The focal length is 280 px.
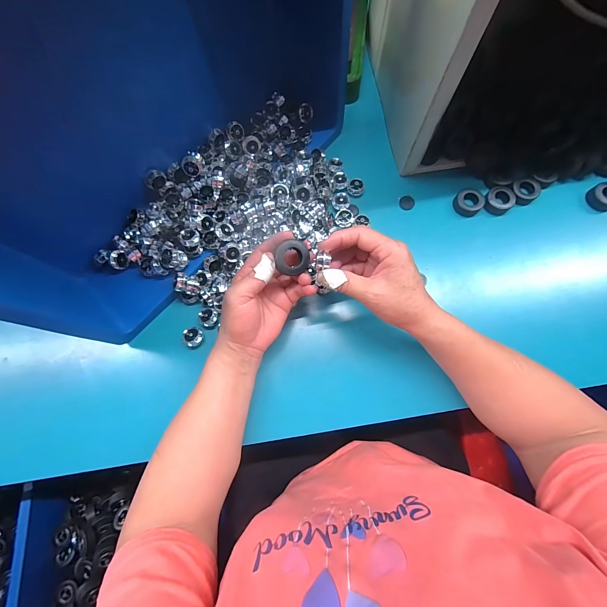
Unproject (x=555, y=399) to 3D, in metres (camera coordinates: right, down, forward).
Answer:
(0.244, 0.093, 0.273)

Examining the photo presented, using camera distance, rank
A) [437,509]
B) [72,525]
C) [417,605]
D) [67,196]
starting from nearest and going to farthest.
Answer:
1. [417,605]
2. [437,509]
3. [67,196]
4. [72,525]

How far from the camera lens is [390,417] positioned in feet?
1.189

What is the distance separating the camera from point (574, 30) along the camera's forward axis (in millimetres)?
355

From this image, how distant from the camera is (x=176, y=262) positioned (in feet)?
1.151

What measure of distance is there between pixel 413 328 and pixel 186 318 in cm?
28.2

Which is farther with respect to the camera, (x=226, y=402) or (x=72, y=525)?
(x=72, y=525)

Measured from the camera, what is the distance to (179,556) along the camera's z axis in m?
0.243

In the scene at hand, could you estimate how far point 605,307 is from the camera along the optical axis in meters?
0.383

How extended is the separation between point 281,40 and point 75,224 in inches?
14.71

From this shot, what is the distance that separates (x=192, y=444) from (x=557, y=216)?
1.818 feet

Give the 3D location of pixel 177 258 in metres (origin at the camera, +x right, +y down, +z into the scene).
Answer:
(-0.157, -0.056, 0.352)

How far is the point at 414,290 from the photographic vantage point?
0.268 metres

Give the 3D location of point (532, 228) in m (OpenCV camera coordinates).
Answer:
(0.325, -0.106, 0.400)

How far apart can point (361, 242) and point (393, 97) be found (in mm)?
290

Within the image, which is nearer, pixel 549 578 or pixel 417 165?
pixel 549 578

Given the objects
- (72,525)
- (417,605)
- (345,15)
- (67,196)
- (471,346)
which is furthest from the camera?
(72,525)

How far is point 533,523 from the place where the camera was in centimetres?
21.8

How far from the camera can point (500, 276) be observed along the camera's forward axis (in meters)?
0.380

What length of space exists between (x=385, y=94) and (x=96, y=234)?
1.592 feet

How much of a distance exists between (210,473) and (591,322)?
1.702 ft

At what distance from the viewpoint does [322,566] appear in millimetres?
206

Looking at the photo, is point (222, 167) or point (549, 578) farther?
point (222, 167)
